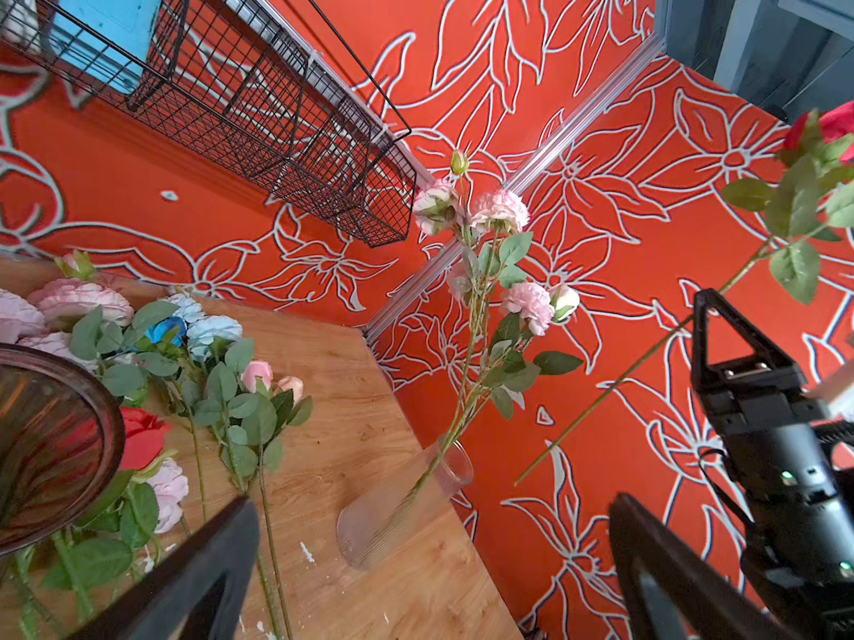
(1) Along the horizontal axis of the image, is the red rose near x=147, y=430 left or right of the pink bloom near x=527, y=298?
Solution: left
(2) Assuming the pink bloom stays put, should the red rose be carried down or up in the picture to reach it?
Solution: up
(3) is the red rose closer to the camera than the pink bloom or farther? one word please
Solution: closer
